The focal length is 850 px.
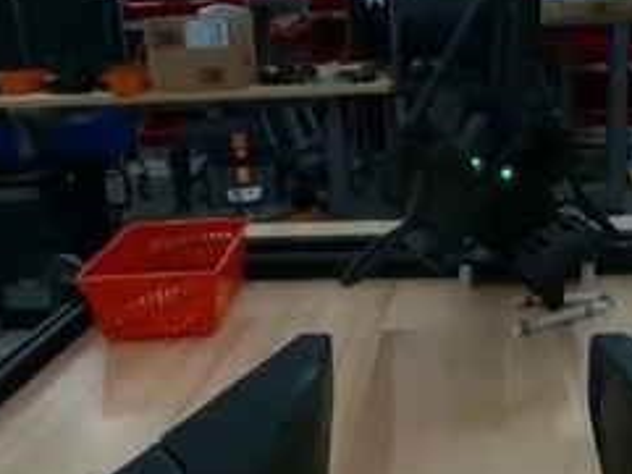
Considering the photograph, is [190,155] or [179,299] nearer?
[179,299]

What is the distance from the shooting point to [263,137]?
280.8 centimetres

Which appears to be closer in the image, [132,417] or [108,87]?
[132,417]

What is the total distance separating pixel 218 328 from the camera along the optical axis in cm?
69.7

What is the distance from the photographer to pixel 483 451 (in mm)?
484

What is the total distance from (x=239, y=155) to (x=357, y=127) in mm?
643

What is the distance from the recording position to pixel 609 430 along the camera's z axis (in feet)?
0.315

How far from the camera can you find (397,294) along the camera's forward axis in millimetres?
731

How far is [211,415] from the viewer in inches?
3.19

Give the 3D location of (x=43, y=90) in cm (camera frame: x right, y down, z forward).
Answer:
(-89.0, -48.5, 289.7)

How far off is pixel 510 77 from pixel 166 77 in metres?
2.209

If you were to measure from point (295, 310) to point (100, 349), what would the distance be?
6.15 inches

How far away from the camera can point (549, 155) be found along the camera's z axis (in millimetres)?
621

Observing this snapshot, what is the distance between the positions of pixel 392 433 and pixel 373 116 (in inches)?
108.54

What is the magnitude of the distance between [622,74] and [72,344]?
7.266ft

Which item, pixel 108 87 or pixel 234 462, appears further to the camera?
pixel 108 87

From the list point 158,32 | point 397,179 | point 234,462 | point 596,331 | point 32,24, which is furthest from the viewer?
point 32,24

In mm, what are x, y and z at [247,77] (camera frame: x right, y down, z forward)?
(-204, -494, 2658)

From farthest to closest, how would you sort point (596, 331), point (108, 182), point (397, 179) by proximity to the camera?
point (108, 182), point (596, 331), point (397, 179)

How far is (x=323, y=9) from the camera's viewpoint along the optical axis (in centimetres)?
345.1

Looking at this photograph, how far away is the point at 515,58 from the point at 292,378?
521 mm

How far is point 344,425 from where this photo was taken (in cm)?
52.8

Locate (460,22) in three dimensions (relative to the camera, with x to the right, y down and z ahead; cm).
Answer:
(9.6, -14.2, 55.4)
